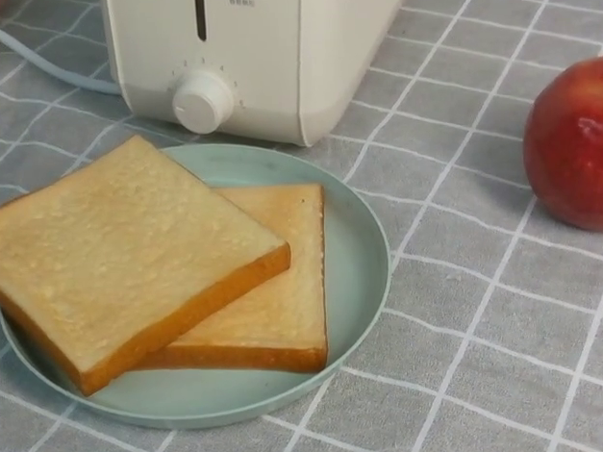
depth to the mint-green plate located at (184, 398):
38 cm
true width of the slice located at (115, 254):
11 cm
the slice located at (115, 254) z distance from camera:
40 cm
